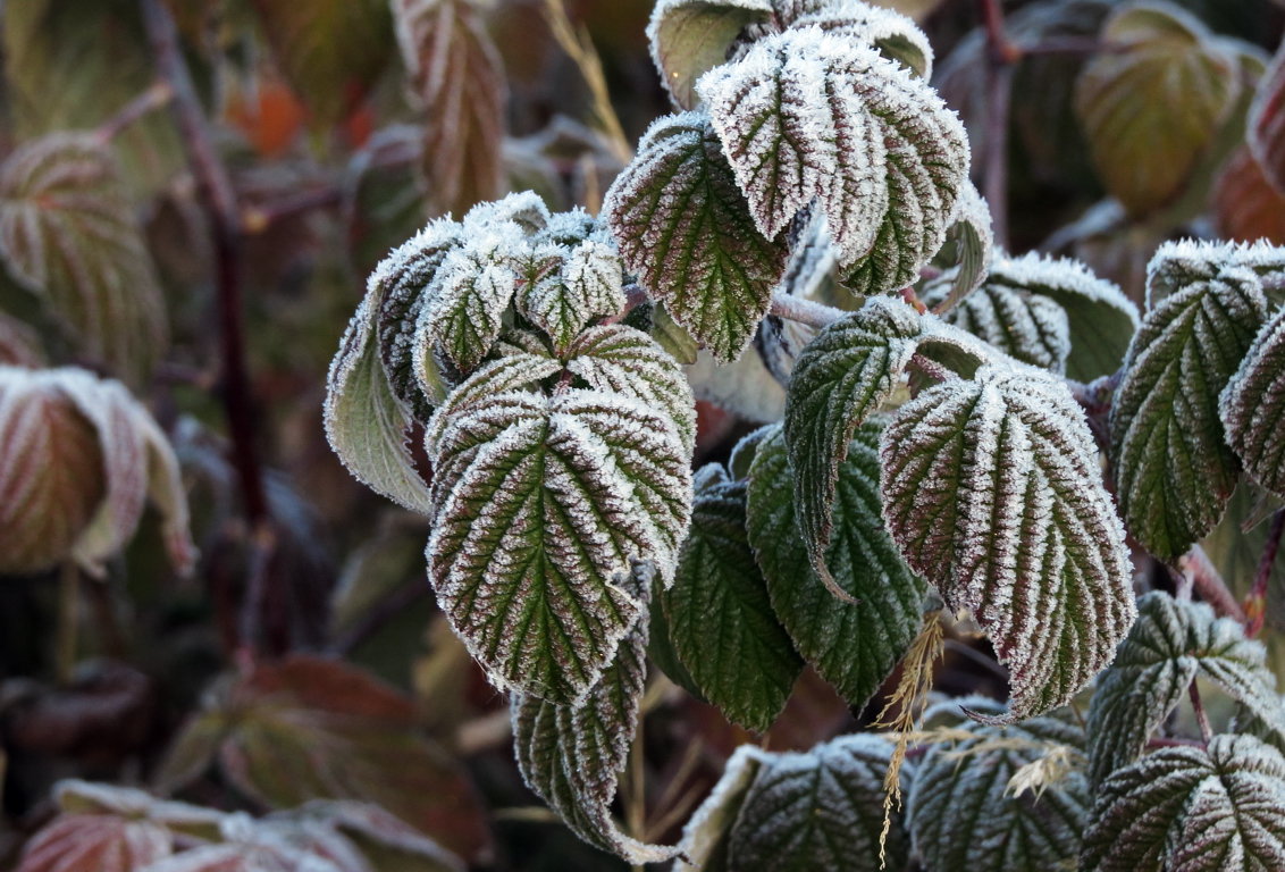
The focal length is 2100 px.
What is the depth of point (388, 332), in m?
0.342
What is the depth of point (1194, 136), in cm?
54.2
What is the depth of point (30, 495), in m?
0.487
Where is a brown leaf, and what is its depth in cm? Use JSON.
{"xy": [330, 748], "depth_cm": 52.3}
